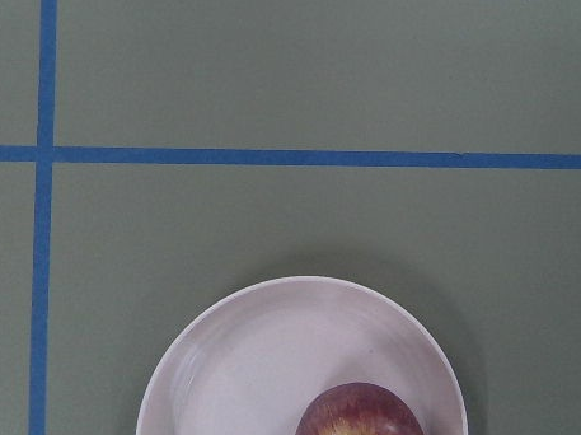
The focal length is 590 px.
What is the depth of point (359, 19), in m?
0.395
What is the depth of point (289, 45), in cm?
39.1
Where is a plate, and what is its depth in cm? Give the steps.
Location: (230, 391)
Endpoints: (150, 381), (457, 381)
Apparent size = 457 - 150 = 307 px
True size ≈ 18.5 cm
Distance = focal length · true size / apparent size = 590 · 18.5 / 307 = 35.6 cm
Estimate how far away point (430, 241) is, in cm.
39.3
